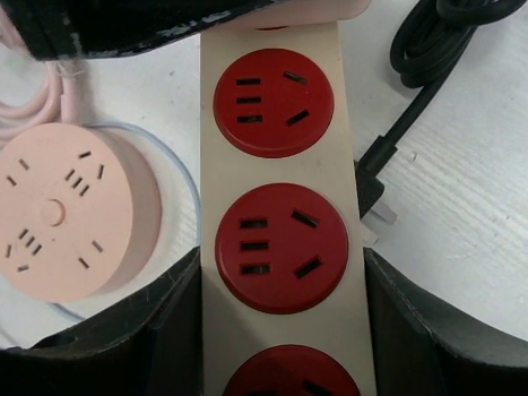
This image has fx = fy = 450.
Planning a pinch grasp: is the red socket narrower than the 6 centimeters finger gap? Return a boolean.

True

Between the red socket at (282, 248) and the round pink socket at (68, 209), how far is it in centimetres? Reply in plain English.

roughly 17.0 centimeters

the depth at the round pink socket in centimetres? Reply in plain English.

The depth is 24.1 centimeters.

